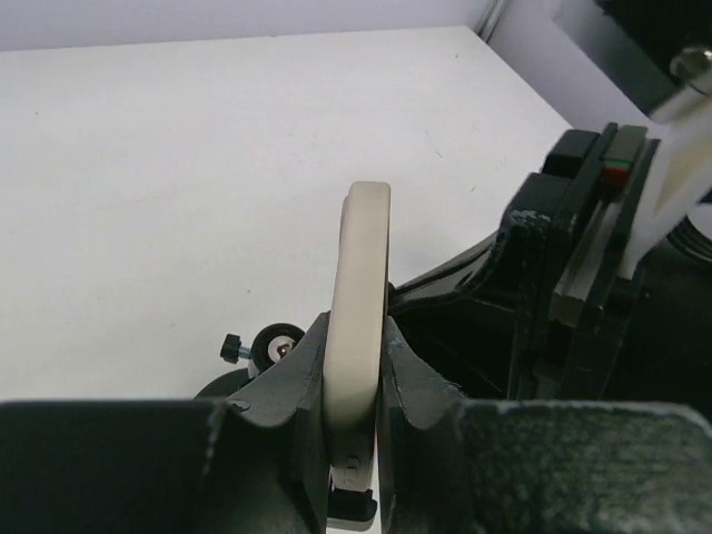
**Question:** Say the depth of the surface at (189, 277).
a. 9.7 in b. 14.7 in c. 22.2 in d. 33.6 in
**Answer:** b. 14.7 in

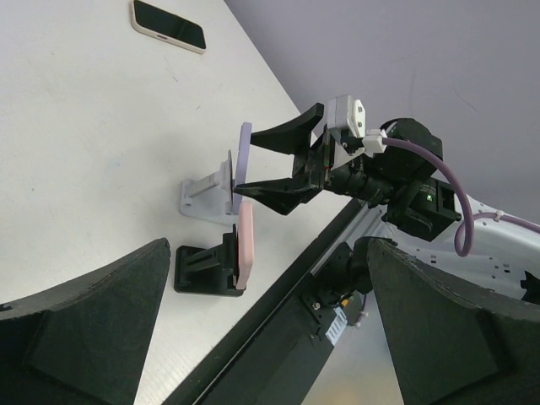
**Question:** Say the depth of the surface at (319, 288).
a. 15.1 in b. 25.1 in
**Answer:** b. 25.1 in

